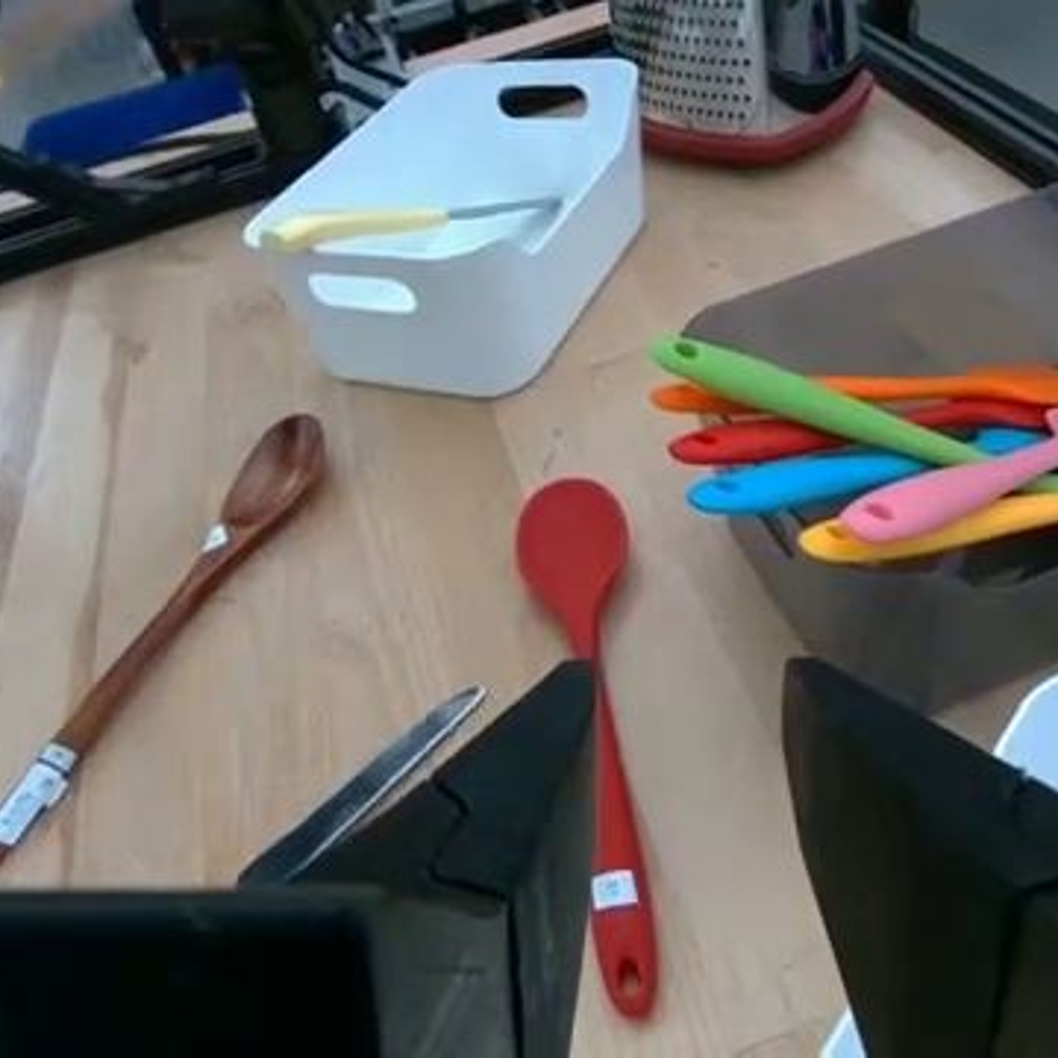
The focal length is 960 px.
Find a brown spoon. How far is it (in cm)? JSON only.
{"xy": [183, 601], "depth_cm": 39.2}
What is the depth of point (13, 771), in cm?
35.8
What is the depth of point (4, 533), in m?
0.464
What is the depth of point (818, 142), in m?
0.572
